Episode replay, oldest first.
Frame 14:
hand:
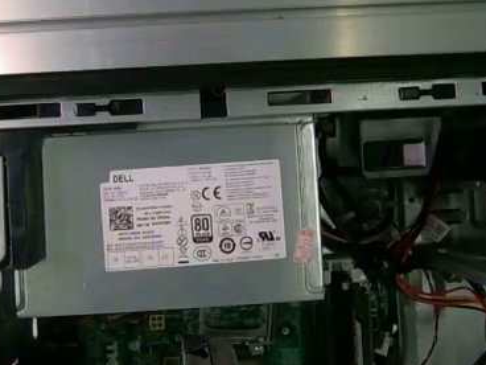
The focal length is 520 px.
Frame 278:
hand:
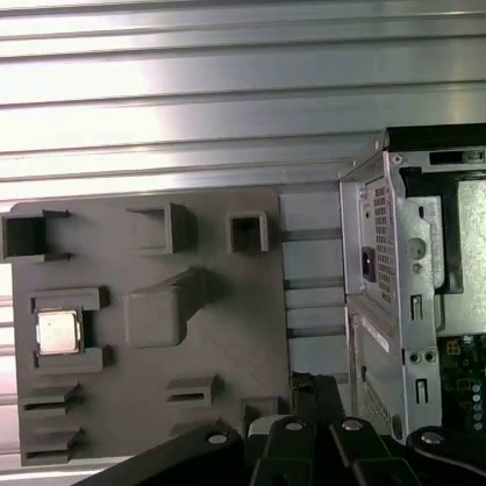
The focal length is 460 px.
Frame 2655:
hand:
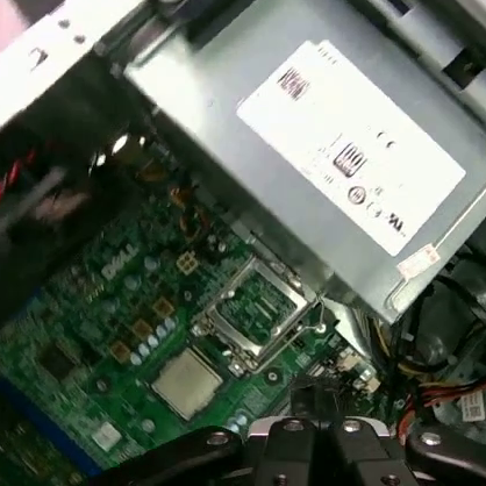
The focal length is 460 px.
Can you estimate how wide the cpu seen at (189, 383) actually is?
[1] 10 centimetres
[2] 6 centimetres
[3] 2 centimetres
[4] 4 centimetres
4
